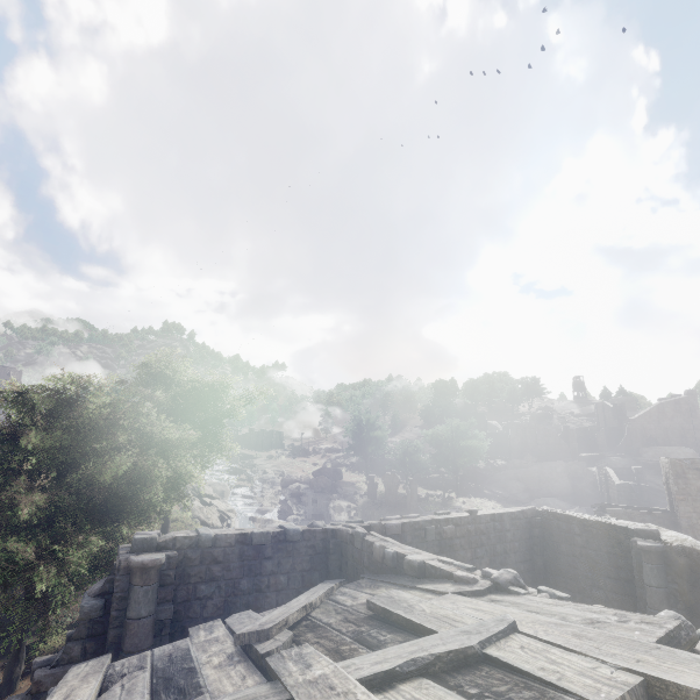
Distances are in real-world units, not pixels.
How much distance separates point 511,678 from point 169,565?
8525mm

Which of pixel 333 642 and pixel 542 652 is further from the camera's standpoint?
pixel 333 642

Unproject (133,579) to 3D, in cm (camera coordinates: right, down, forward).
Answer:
(-510, 549, 882)

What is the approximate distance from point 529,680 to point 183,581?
29.3 ft

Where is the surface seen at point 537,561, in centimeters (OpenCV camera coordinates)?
(791, 899, 1532)

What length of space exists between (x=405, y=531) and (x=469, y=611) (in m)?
7.69

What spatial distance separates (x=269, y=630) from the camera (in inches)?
235

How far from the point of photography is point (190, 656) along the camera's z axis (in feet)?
21.5

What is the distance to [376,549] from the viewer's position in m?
9.71

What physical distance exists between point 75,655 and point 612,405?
91185 millimetres

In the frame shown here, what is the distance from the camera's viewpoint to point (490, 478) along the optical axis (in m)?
67.8

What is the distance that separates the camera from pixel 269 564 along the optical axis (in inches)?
422

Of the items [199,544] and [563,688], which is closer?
[563,688]

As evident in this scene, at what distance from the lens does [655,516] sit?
30835 mm

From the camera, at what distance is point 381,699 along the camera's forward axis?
3.94 m

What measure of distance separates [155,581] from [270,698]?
6.23 metres

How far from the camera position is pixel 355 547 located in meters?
10.8

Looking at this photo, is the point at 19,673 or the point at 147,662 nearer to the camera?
the point at 147,662

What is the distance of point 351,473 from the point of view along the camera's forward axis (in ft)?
260

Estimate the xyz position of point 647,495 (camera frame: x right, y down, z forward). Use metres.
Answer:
(42.53, 21.29, 51.90)

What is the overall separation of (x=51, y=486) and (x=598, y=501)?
68.0 metres

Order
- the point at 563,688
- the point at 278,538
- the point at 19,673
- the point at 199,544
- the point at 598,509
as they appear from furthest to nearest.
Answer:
the point at 598,509 → the point at 19,673 → the point at 278,538 → the point at 199,544 → the point at 563,688

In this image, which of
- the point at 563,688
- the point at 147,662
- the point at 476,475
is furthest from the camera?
the point at 476,475
